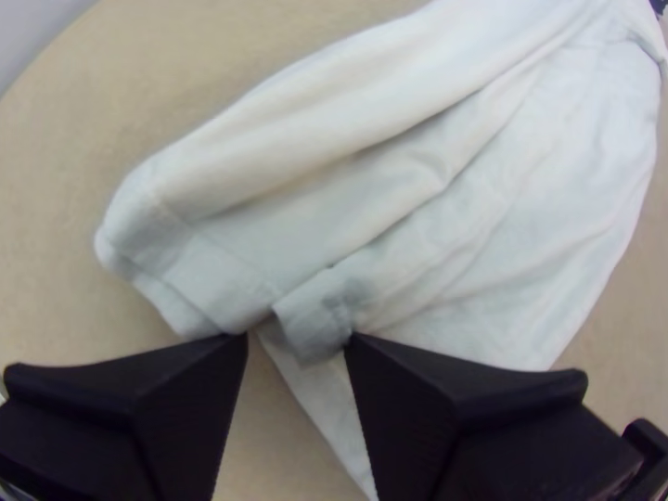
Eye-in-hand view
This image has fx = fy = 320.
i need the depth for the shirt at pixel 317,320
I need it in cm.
Approximately 11 centimetres.
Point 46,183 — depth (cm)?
Approximately 14 centimetres.
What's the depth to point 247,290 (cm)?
Approximately 10 centimetres.
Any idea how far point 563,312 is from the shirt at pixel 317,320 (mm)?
Approximately 125 millimetres.
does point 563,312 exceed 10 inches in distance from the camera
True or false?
False.
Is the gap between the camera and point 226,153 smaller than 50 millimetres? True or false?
False.
